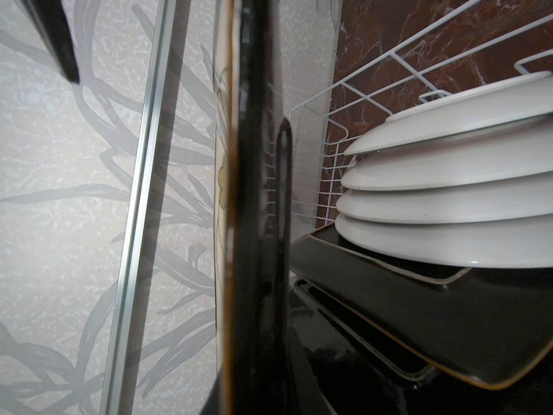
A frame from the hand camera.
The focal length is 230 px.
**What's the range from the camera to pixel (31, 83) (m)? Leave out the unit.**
0.379

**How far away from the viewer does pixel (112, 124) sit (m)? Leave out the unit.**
0.429

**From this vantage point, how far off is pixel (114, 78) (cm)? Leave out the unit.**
42.9

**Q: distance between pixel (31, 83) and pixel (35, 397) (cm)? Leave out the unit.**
50.9

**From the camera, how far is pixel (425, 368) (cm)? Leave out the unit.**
13.6

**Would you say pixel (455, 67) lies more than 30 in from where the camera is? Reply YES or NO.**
NO

